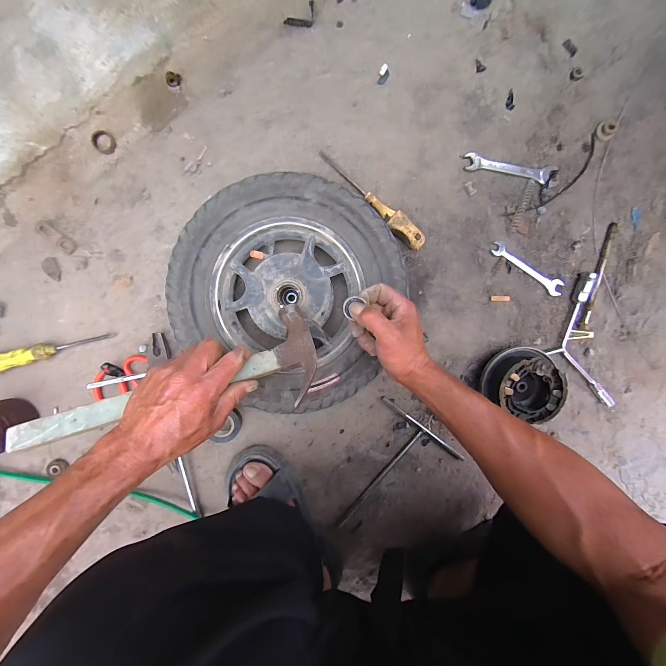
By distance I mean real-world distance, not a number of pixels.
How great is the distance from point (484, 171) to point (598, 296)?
0.291 metres

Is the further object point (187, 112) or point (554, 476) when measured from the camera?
point (187, 112)

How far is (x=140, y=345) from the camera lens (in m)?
0.465

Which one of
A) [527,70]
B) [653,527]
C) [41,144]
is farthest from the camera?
[527,70]

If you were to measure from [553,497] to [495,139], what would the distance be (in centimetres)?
52.5

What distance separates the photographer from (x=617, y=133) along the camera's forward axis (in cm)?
48.6

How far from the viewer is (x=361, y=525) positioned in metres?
0.524

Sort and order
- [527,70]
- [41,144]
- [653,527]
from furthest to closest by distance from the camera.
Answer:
1. [527,70]
2. [41,144]
3. [653,527]

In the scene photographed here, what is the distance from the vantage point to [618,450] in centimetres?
54.6

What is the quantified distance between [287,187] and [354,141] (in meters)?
0.168

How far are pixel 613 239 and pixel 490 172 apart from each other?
246mm

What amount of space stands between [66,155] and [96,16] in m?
0.187

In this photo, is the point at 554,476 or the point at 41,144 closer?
the point at 554,476

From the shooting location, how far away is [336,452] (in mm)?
505

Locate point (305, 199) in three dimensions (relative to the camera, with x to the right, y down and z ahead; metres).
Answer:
(-0.038, -0.181, 0.394)

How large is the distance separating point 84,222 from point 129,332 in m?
0.186

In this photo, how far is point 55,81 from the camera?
16.20 inches

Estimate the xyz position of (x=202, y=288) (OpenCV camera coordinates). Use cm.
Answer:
(-17.8, -6.1, 39.5)

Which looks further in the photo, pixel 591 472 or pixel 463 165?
pixel 463 165

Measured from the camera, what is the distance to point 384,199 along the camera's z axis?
0.473m

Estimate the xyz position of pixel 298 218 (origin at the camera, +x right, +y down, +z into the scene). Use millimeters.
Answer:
(-49, -159, 401)

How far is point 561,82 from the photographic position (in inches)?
18.90

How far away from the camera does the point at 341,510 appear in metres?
0.520
